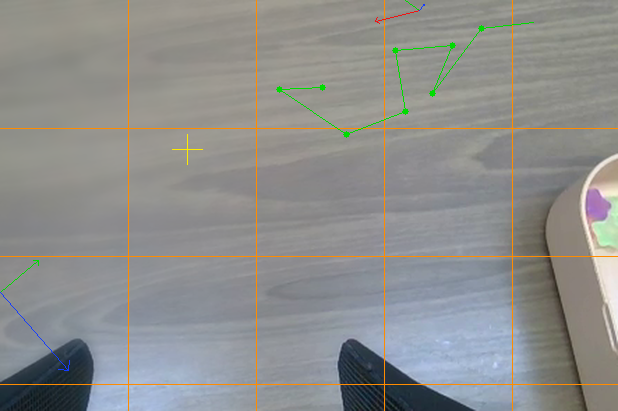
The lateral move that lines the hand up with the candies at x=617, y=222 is 232 mm to the right.
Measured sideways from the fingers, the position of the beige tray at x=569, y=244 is 189 mm to the right.
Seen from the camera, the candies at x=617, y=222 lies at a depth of 319 mm.
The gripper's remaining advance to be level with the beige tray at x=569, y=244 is 125 mm.
